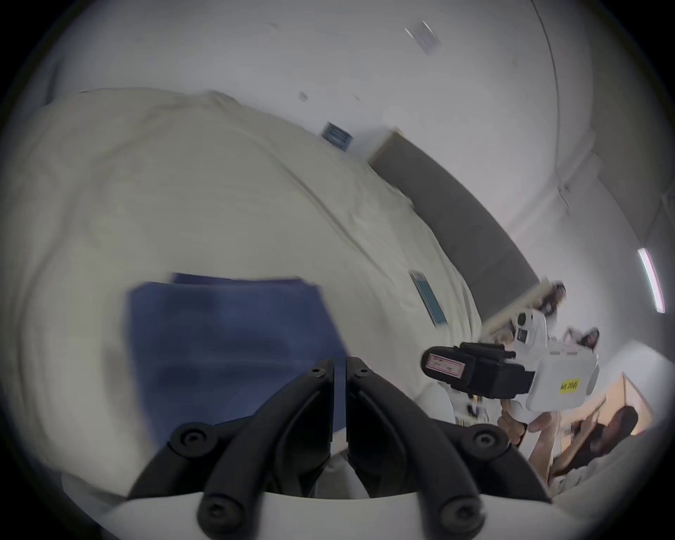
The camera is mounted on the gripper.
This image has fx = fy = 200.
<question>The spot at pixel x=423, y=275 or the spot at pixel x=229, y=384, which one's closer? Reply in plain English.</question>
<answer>In the comparison between the spot at pixel x=229, y=384 and the spot at pixel x=423, y=275, the closer to the camera is the spot at pixel x=229, y=384.</answer>
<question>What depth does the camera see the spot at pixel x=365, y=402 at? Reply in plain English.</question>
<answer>Along the camera's viewing axis, the spot at pixel x=365, y=402 is 66 mm out.</answer>
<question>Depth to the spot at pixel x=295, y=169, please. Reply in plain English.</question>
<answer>The range from the camera to the spot at pixel x=295, y=169 is 498 mm.</answer>
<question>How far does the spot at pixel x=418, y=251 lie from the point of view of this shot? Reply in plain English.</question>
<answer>In this image, the depth of the spot at pixel x=418, y=251 is roughly 660 mm.</answer>
